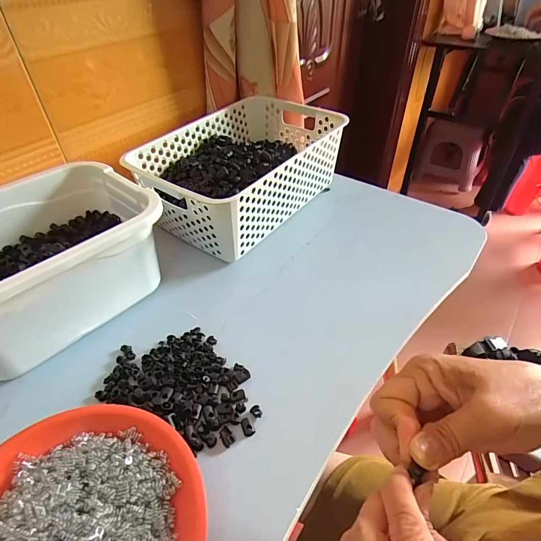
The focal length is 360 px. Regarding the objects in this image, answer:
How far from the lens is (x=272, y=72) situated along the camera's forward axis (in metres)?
0.63

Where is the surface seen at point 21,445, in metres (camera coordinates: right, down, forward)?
(-0.207, 0.145, 0.299)

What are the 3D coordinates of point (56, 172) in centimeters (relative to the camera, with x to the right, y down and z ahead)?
(-26.9, -12.3, 45.3)

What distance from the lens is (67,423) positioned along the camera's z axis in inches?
12.18

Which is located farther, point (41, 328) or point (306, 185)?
point (306, 185)

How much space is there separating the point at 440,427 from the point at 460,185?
72.48 inches

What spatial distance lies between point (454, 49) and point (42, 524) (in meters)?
1.59

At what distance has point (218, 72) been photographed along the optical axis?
22.92 inches

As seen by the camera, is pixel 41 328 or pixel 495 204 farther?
pixel 495 204

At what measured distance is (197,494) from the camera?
0.27m

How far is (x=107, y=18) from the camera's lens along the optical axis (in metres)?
0.45

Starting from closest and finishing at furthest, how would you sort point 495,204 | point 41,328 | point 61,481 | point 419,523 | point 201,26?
point 419,523
point 61,481
point 41,328
point 201,26
point 495,204

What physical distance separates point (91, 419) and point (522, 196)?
1.84 meters

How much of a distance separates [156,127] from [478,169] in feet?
5.45

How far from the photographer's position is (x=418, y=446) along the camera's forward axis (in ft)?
0.69

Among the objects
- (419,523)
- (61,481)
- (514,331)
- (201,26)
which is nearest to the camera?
(419,523)

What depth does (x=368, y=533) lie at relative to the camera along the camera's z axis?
182mm

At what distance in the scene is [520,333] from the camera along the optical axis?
1295 mm

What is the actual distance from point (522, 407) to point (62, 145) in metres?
0.55

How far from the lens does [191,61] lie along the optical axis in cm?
57.0

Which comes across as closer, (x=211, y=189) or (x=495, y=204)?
(x=211, y=189)

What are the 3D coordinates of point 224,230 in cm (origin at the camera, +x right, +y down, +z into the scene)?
(-5.8, -5.0, 45.3)

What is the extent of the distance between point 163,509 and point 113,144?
1.538 ft
